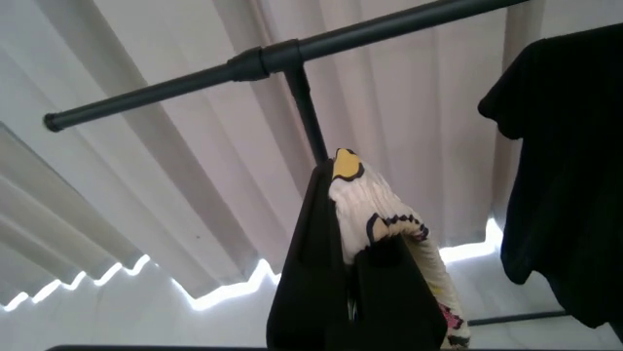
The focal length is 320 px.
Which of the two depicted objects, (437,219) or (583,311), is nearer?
(583,311)

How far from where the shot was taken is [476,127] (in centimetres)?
96.3

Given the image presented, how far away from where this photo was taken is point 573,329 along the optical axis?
1031 millimetres

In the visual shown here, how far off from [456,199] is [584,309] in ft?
1.712

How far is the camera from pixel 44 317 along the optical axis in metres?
1.621

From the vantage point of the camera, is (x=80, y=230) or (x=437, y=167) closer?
(x=437, y=167)

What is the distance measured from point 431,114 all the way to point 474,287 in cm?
71.6

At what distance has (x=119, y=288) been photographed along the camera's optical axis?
5.331ft

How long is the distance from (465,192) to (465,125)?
1.005 feet

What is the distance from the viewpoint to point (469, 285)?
1.213 m

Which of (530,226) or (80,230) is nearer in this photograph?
(530,226)

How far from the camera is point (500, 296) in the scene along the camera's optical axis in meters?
1.154

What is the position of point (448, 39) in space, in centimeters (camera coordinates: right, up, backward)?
(34.9, 33.6, -78.2)

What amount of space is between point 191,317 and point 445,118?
1.326 m

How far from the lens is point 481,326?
1.116 m

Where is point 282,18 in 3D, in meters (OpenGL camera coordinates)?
(-0.054, 0.346, -0.699)

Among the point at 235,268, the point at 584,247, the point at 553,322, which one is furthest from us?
the point at 235,268

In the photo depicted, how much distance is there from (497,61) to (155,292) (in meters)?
1.686

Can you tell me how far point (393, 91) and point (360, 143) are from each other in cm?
20.8

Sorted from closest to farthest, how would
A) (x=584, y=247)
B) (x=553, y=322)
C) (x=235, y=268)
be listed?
(x=584, y=247), (x=553, y=322), (x=235, y=268)

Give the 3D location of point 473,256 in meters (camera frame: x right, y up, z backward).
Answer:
(0.671, -0.330, -1.271)

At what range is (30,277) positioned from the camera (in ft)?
5.455

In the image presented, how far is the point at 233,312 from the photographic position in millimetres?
1392
